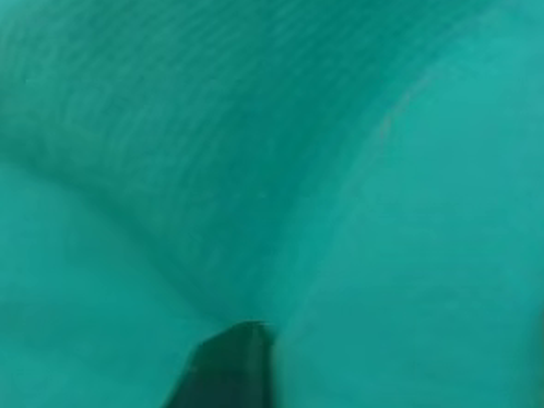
[request] What's the depth of pixel [225, 198] in this frame?
[reply] 3.6in
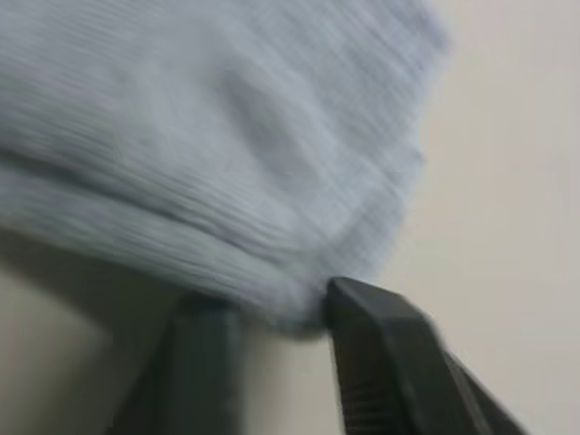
[request] What's the depth of pixel [335, 263] in this frame?
[reply] 4.0in
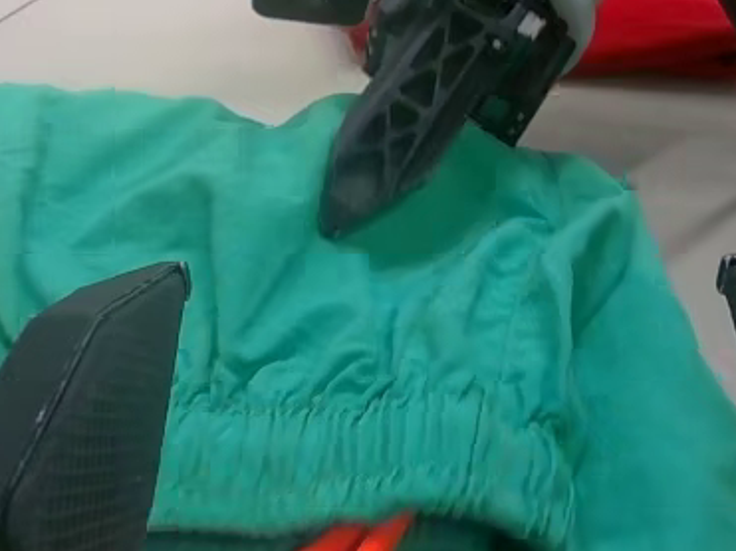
[request] What's the depth of pixel [504, 510] in this frame?
[reply] 5.3in
